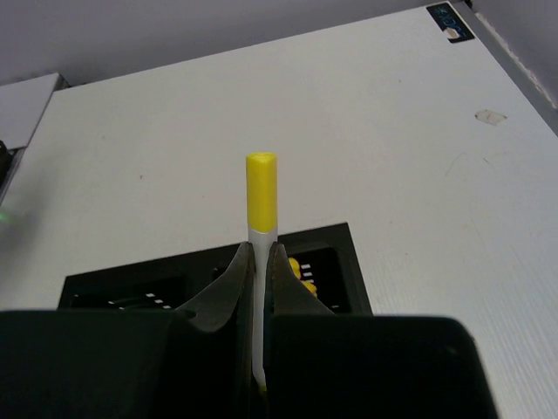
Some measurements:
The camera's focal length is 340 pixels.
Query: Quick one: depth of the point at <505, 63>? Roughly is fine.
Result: about 18 in
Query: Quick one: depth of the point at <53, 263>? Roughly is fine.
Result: about 16 in
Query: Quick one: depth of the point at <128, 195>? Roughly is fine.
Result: about 17 in
